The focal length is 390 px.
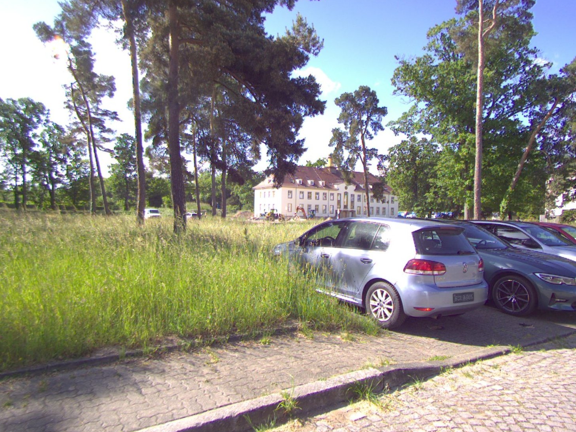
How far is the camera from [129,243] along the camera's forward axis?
14.5 ft

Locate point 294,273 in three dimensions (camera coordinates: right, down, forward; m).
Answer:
(0.09, 0.81, 5.66)

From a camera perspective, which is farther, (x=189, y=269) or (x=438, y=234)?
(x=438, y=234)

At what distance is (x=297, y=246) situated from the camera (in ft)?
20.2

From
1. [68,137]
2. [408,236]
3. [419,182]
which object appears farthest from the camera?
[419,182]

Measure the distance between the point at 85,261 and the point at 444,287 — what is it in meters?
4.55

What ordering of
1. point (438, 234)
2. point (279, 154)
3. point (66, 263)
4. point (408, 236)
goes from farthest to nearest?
point (279, 154), point (438, 234), point (408, 236), point (66, 263)

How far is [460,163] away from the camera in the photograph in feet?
165

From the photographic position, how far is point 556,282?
6.05 m

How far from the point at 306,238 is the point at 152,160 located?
54.5 m

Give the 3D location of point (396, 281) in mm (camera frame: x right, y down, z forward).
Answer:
(1401, 817, 5114)

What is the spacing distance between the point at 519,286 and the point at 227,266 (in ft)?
15.7

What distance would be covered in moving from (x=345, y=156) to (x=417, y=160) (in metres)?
22.0

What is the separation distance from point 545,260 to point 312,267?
3801mm

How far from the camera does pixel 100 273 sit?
4.34 metres

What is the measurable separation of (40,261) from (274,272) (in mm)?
2936

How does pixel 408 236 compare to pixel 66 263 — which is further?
pixel 408 236

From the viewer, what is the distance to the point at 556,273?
6.23m

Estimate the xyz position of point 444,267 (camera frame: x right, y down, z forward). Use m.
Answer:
(2.04, 0.65, 5.18)

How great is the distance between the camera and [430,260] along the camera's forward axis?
5104mm

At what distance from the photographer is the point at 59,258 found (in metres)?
4.19

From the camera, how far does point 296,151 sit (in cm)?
1104

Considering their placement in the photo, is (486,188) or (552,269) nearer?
(552,269)
